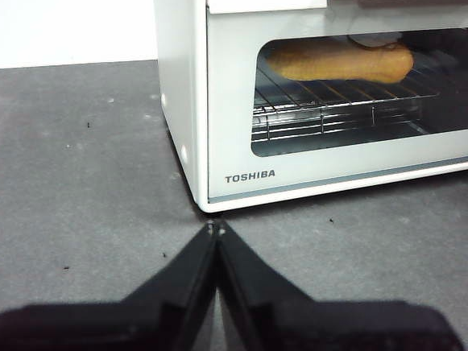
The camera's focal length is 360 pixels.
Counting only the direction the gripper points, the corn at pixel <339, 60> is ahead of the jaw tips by 23.6 cm.
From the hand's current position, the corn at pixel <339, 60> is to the right.
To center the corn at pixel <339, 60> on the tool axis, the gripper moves 11.0 cm to the right and 3.8 cm up.
